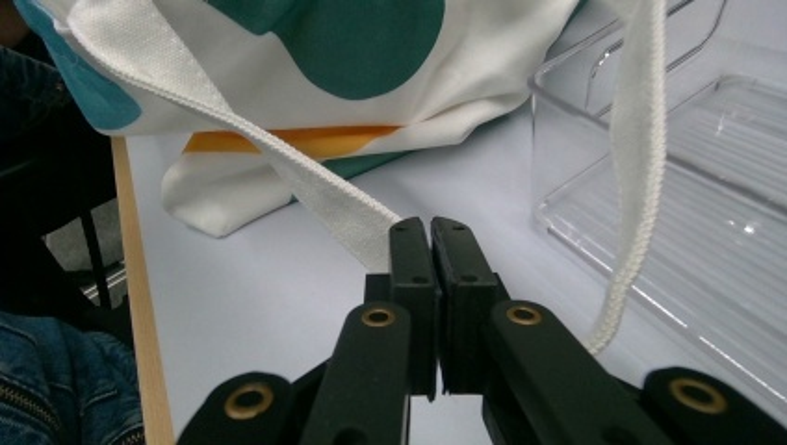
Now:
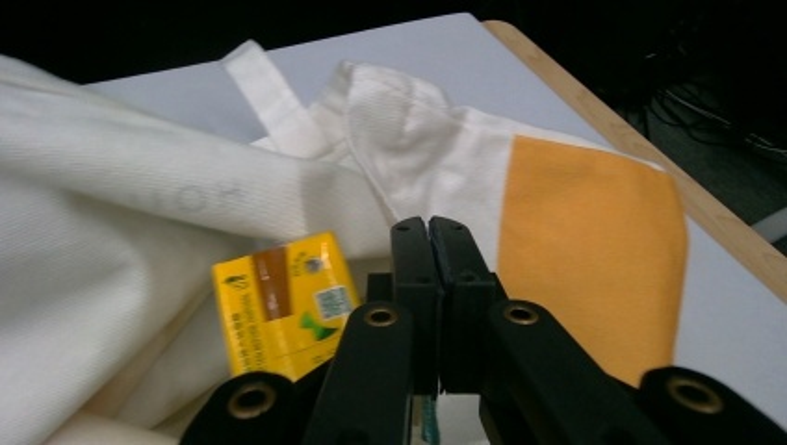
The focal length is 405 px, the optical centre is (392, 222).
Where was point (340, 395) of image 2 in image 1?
on the gripper
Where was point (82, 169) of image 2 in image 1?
out of view
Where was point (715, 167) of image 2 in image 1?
out of view
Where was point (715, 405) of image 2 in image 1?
on the gripper
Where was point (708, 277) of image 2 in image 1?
out of view
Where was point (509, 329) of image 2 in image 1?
on the gripper
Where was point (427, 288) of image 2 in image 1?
on the gripper
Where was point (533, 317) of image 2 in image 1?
on the gripper
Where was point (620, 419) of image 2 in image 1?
on the gripper
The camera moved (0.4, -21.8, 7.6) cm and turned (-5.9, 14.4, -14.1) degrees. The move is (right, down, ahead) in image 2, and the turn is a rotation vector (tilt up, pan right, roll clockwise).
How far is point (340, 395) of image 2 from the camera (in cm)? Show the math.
In image 1: it moves with the camera, so can't triangulate
Depth ≈ 5.4 cm
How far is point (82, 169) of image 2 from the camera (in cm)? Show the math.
In image 1: out of view, so can't triangulate
Depth ≈ 11.1 cm
